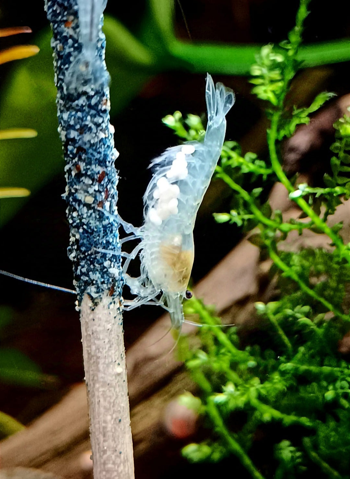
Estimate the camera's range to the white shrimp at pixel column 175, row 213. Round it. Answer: The camera is 5 centimetres from the white shrimp at pixel column 175, row 213.
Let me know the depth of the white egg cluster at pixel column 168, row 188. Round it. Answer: About 5 centimetres.
